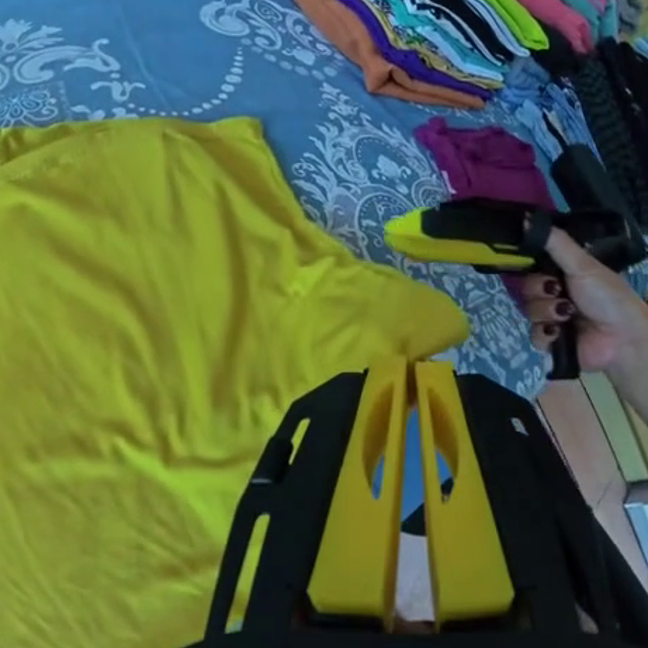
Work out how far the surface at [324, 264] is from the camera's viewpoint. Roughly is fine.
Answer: The depth is 0.52 m.
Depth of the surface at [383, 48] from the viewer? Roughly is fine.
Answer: 0.79 m, roughly.
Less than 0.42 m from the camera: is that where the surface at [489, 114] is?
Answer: No
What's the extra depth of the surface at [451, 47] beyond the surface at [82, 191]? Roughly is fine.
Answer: Just about 0.38 m.
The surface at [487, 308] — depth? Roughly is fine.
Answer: Depth: 0.69 m.
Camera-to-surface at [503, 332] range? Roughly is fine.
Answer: Roughly 0.68 m.
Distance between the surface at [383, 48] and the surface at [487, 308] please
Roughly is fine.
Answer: It comes to 0.64 m.
